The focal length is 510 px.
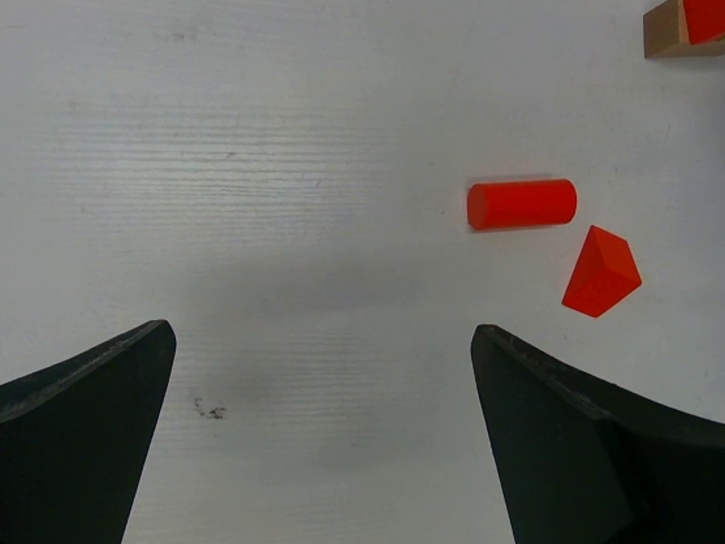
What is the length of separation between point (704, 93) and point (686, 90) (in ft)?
0.040

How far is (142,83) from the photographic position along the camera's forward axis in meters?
0.236

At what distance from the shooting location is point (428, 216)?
0.270 metres

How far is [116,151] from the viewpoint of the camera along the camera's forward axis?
0.775ft

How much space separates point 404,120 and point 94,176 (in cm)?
15.5

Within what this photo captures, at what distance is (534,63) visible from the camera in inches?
10.88

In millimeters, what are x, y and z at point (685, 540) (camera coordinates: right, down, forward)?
(40, 33, 64)

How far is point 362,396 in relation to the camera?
10.61 inches

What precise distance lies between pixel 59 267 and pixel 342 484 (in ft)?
0.594

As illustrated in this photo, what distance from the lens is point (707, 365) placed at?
0.313 metres

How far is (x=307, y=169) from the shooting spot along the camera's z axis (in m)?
0.255

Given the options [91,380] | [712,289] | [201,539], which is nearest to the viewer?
[91,380]

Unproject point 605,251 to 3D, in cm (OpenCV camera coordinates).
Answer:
(13.0, -1.1, 27.7)

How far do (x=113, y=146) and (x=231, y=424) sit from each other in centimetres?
14.8

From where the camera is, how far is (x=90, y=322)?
0.783 ft

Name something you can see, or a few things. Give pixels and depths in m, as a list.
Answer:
- loose red cylinder [523,202]: 0.256 m

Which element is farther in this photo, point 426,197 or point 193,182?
point 426,197

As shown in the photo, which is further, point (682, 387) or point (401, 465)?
point (682, 387)
